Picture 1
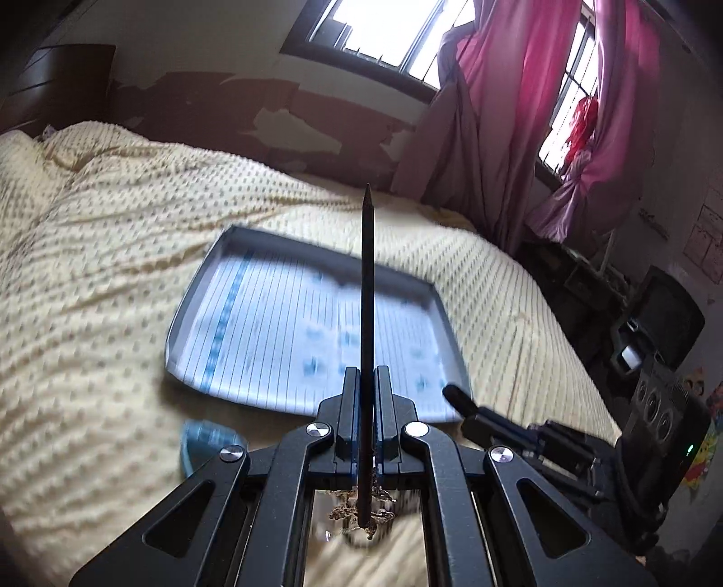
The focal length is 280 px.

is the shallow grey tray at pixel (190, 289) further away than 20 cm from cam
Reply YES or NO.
YES
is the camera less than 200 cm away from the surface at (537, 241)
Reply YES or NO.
YES
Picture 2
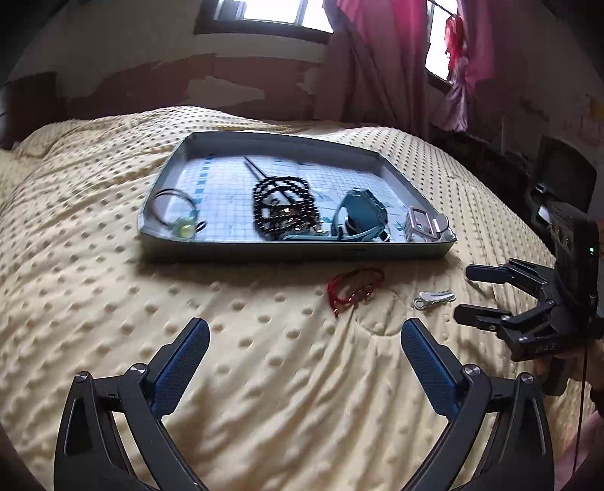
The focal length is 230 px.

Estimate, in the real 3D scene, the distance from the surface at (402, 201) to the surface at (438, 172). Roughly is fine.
Roughly 22 cm.
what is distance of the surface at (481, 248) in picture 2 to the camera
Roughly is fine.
27 cm from the camera.
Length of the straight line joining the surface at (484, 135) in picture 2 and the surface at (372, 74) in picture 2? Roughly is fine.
I get 97 cm.
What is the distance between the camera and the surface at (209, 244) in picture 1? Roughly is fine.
About 36 cm from the camera.
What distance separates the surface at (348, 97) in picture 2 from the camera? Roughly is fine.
About 90 cm from the camera.
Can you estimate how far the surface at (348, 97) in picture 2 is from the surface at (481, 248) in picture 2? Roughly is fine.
It comes to 97 cm.
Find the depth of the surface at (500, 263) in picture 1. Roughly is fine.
I'd estimate 69 cm.
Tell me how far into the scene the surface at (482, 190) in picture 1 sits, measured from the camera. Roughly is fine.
Approximately 104 cm.
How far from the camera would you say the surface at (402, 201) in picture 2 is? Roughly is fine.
Roughly 35 cm from the viewpoint.
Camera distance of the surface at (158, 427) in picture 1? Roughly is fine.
Close to 17 cm.
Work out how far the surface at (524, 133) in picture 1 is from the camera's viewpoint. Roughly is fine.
It's about 81 cm away.
